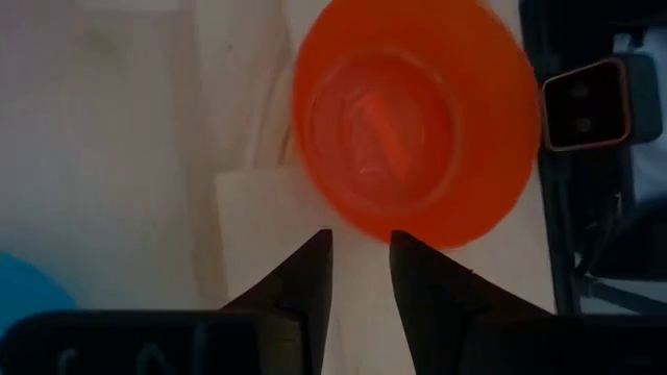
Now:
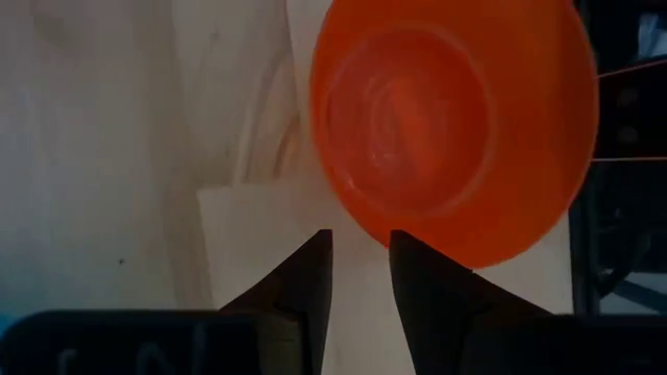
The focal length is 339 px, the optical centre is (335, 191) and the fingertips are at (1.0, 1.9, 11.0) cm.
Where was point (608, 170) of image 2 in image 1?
[572, 158]
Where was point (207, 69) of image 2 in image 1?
[222, 74]
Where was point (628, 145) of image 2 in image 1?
[584, 132]
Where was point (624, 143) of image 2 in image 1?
[581, 131]
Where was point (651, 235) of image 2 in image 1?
[612, 216]
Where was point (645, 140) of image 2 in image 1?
[597, 127]
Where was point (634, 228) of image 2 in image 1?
[598, 210]
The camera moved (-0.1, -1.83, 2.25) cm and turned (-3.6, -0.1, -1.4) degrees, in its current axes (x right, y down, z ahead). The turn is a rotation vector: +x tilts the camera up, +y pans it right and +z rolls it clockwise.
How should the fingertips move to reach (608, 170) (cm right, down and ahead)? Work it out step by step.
In image 1: (572, 158)
Lens distortion: small
With the camera's turn undone = (572, 158) rotated by (3.6, 0.1, 1.4) degrees = (576, 142)
Disparity in x = 576 - 608 = -32 px
Pixels from centre = 576 - 335 = 241 px
Depth = (focal length * move right - pixels from centre * move ahead) / disparity = (339 * (-0.1) - 241 * 2.25) / (-32) = (-33.9 - 542.25) / (-32) = -576.15 / (-32) = 18.0 cm
Right of the camera: about 14.7 cm
Down from the camera: about -1.1 cm
From the fingertips = (right, down, depth) - fingertips = (14.7, -1.1, 18.0) - (1.0, 1.9, 11.0) = (13.7, -3.0, 7.0) cm
Between the fingers? no
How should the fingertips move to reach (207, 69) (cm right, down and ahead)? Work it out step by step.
In image 1: (222, 74)
Lens distortion: small
With the camera's turn undone = (222, 74) rotated by (3.6, 0.1, 1.4) degrees = (223, 47)
Disparity in y = 47 - 69 = -22 px
Pixels from centre = 47 - 191 = -144 px
Depth = (focal length * move down - pixels from centre * move ahead) / disparity = (339 * (-1.83) - (-144) * 2.25) / (-22) = (-620.37 - (-324)) / (-22) = -296.37 / (-22) = 13.5 cm
Right of the camera = (x - centre x) * depth / focal length = (207 - 335) * 13.5 / 339 = -5.1 cm
Down from the camera = (y - centre y) * depth / focal length = (69 - 191) * 13.5 / 339 = -4.9 cm
From the fingertips = (right, down, depth) - fingertips = (-5.1, -4.9, 13.5) - (1.0, 1.9, 11.0) = (-6.1, -6.8, 2.5) cm
Between the fingers? no
